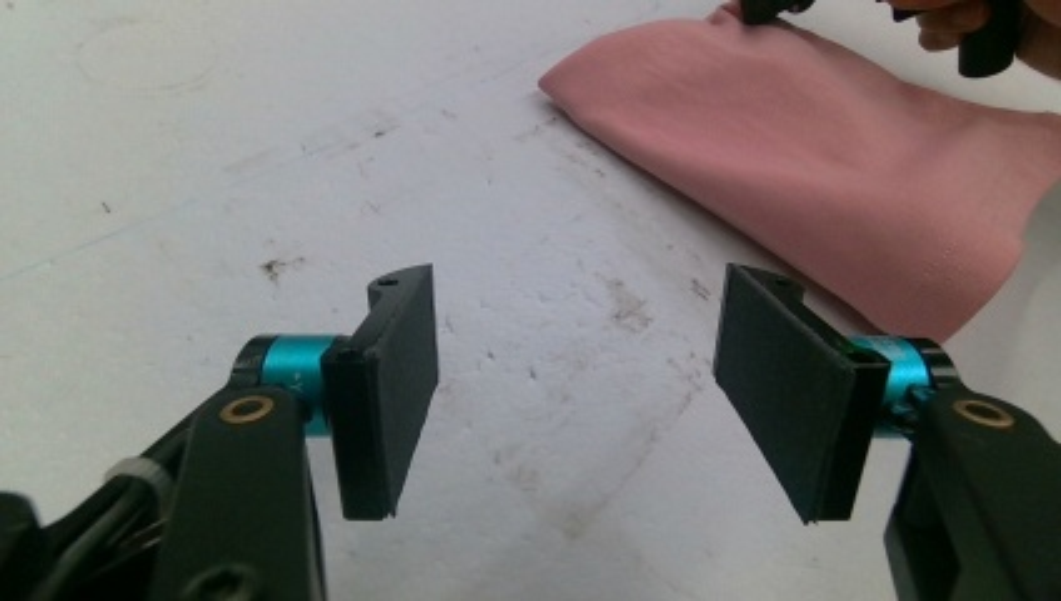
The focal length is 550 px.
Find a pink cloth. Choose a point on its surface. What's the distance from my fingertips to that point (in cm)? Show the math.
Where the fingertips would meet: at (577, 336), depth ~ 11.4 cm
Pink cloth: at (829, 151), depth ~ 21.4 cm
Forward = object depth - fingertip depth = 21.4 - 11.4 = 10.0 cm
Right of the fingertips ~ 10.9 cm
Down from the fingertips ~ -6.7 cm
Total distance = sqrt(forward**2 + right**2 + down**2) = sqrt(10.0**2 + 10.9**2 + (-6.7)**2) = 16.2 cm
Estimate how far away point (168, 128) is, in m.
0.199
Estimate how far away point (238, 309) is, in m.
0.160
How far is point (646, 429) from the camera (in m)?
0.161
